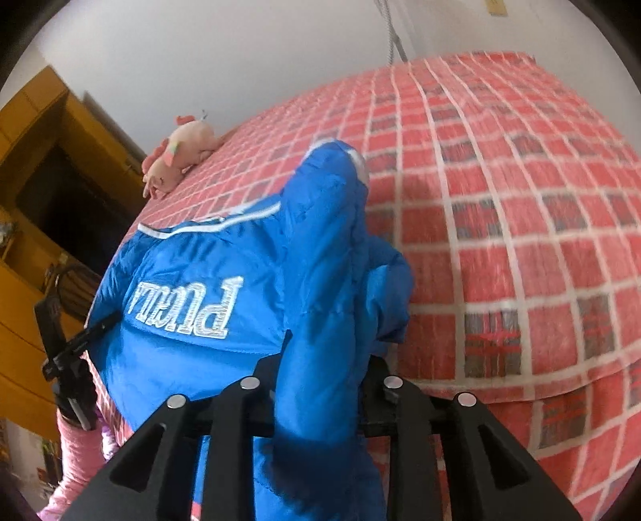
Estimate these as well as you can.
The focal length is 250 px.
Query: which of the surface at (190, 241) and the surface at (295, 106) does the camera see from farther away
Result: The surface at (295, 106) is further away.
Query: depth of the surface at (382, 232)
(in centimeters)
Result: Roughly 21.1 cm.
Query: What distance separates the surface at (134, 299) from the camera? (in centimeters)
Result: The surface at (134, 299) sits about 26.5 cm away.
